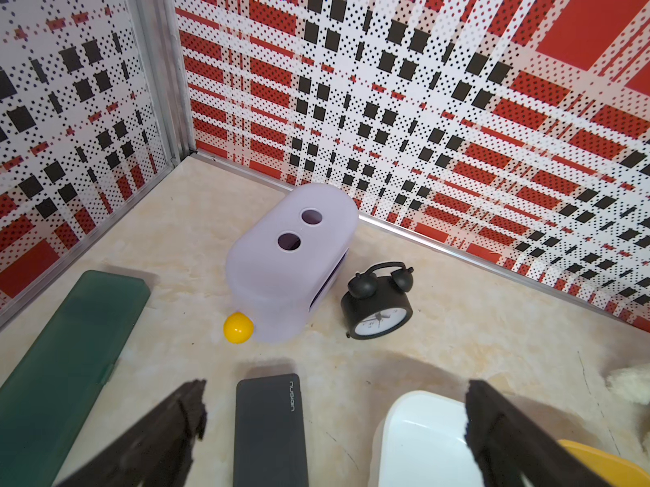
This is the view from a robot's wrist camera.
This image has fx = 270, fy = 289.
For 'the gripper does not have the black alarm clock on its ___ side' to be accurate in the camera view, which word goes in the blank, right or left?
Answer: Left
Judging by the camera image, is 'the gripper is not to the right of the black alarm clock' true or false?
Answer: True
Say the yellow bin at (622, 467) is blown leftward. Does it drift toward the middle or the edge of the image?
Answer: The middle
